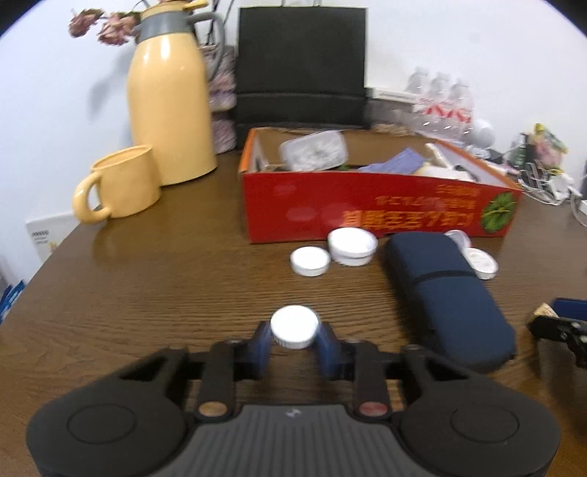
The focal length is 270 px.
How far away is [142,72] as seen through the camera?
0.901 ft

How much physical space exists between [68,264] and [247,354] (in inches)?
10.84

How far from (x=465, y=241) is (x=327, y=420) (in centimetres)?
23.7

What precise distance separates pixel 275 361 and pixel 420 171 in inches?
10.47

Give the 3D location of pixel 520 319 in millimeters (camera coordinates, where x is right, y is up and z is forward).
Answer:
(196, -48, 172)

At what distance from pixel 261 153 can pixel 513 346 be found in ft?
1.283

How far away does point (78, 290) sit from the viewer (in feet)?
0.658

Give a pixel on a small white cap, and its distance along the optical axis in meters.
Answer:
(294, 327), 0.161 meters

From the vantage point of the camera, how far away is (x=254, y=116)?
0.479 m

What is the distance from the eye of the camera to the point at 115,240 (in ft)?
0.878

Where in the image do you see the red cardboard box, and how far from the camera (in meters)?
(367,217), 0.244 meters

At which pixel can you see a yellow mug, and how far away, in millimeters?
[121, 184], 285 millimeters

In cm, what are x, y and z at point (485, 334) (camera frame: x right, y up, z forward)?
(11.8, -4.3, 13.3)

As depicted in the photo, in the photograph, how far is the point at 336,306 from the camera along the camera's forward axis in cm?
19.4

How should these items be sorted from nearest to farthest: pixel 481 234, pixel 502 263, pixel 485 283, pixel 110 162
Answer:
pixel 485 283
pixel 502 263
pixel 481 234
pixel 110 162

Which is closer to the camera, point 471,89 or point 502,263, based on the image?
point 502,263

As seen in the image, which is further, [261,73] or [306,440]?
[261,73]

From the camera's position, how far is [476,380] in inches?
2.48

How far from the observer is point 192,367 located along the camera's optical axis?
0.302ft

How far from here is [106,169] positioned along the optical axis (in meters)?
0.264
